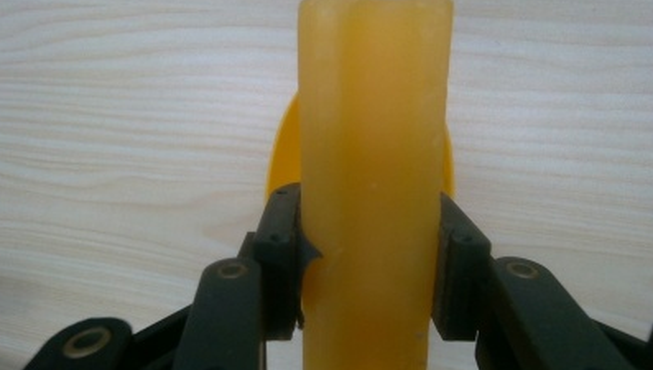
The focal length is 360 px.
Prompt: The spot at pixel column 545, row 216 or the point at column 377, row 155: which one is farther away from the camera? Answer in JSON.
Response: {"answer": "spot at pixel column 545, row 216"}

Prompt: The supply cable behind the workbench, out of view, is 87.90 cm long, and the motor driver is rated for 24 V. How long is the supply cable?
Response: The supply cable is 87.90 cm long.

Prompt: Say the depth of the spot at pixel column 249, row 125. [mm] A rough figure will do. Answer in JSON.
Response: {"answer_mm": 208}

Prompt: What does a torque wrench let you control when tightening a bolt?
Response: How much torque is applied

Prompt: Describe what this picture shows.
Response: A dark gripper holds a long, waxy-looking yellow object in front of a rounded yellow item on a pale wood-grain surface.

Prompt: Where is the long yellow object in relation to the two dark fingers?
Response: Between them

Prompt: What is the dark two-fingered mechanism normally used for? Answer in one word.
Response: Gripping

